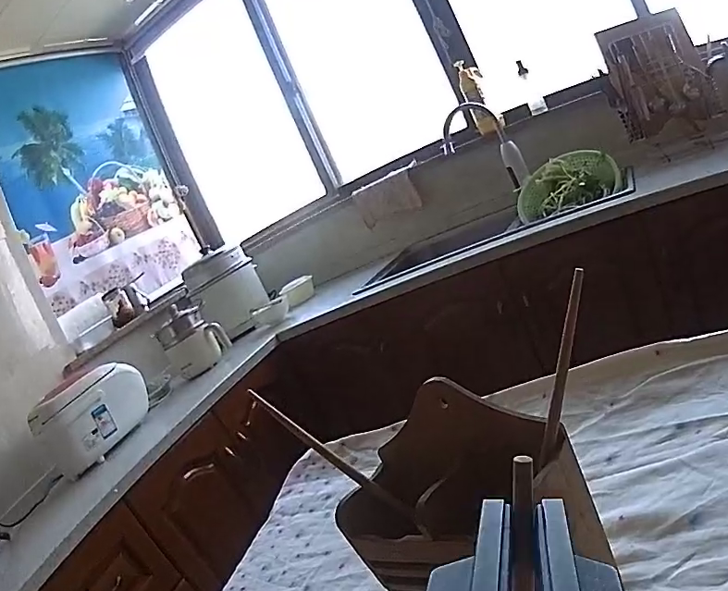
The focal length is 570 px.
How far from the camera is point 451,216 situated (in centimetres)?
192.0

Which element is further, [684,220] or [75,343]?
[75,343]

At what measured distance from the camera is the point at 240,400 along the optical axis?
59.73 inches

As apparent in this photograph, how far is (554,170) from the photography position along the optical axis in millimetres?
1530

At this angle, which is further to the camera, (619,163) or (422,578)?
(619,163)

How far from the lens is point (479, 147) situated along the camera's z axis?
5.926 feet

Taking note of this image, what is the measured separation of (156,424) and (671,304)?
1.322 meters

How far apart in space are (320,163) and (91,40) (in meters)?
1.324

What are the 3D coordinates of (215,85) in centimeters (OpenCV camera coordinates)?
(-70.5, -93.2, 238.1)

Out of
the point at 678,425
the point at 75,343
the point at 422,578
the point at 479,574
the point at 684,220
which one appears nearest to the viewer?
the point at 479,574

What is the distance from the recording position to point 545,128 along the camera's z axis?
1708 millimetres

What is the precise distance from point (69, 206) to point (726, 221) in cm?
216.3

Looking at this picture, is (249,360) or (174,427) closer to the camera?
(174,427)

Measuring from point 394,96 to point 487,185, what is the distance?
1.859 ft

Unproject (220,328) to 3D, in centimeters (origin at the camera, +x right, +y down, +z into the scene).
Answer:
(-46.1, 9.5, 178.0)

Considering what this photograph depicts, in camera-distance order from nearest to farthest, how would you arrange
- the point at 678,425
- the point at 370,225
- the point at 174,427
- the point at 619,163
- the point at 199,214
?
1. the point at 678,425
2. the point at 174,427
3. the point at 619,163
4. the point at 370,225
5. the point at 199,214

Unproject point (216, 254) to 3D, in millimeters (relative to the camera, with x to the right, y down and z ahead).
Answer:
(-533, -152, 2004)

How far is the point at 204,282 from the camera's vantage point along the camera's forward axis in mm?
1974

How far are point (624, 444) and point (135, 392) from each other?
1.357m

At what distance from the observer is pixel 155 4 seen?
7.555 feet

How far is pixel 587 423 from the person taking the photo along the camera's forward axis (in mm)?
536

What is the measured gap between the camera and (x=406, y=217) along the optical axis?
6.561ft

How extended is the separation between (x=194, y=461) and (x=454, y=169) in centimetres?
121.5
